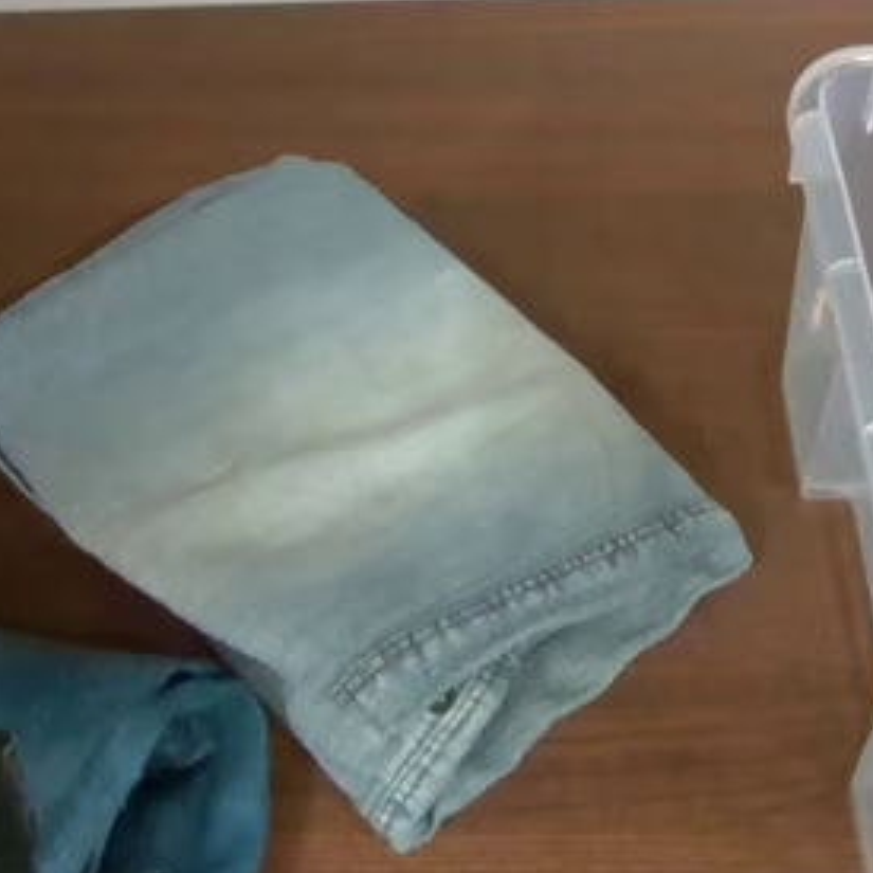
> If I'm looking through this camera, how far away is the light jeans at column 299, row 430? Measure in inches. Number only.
14
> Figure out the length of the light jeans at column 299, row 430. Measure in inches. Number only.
10
